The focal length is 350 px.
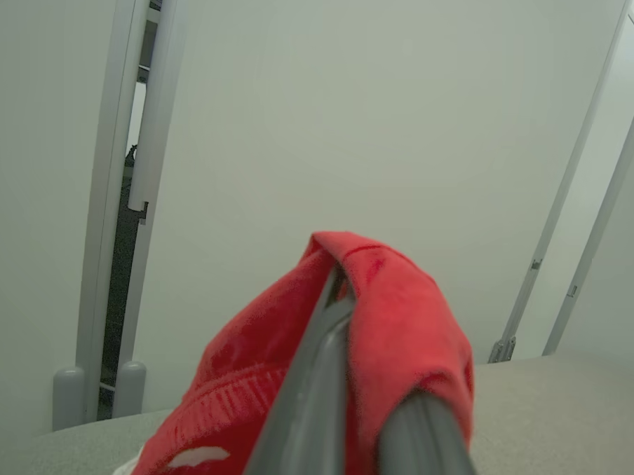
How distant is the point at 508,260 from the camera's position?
0.976m

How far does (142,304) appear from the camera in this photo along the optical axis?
21.88 inches

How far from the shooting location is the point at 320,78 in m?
0.556

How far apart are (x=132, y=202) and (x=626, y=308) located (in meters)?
1.041

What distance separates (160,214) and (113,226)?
0.062 m

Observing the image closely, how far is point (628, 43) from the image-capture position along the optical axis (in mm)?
818

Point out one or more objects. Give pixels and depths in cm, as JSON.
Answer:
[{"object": "seat", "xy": [585, 410], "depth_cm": 46.6}]

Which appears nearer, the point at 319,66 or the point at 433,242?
the point at 319,66

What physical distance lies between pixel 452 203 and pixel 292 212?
0.406 m

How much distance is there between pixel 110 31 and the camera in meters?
0.434

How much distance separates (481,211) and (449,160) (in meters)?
0.200

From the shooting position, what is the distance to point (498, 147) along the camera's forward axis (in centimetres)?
79.3

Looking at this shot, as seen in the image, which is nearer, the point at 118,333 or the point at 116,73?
the point at 116,73

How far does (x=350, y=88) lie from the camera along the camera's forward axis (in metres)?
0.582

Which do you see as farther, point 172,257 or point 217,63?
point 172,257

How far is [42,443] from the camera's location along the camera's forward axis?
323 mm

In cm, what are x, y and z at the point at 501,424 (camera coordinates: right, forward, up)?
(23.3, 40.2, -24.0)

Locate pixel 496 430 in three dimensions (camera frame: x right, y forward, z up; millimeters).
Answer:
(218, 389, -239)
